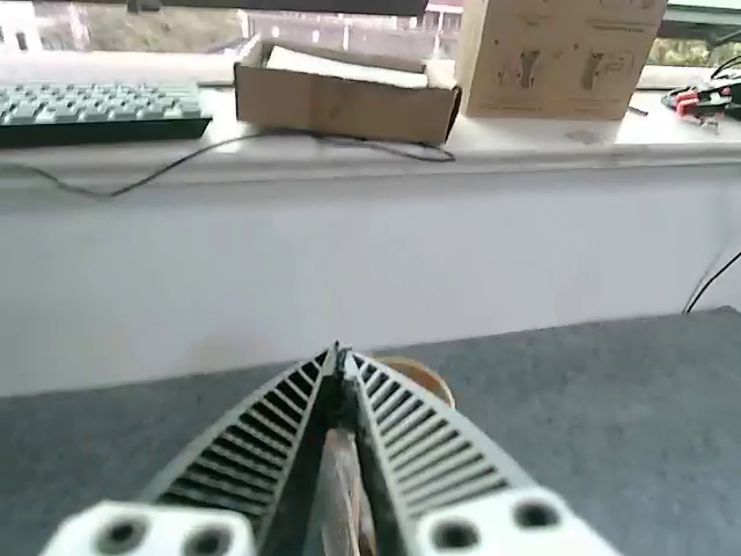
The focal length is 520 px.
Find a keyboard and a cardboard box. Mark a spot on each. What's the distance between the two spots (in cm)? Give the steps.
Keyboard: pixel (42, 115), depth: about 39.9 cm
Cardboard box: pixel (536, 58), depth: about 53.5 cm
Difference across the image: about 43.1 cm
Depth difference = 53.5 - 39.9 = 13.6 cm
Straight-line distance = sqrt(difference across the image^2 + depth difference^2) = sqrt(43.1^2 + 13.6^2) = 45.2 cm
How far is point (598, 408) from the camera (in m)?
0.580
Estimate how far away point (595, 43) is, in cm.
53.8
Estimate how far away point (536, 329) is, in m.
0.682
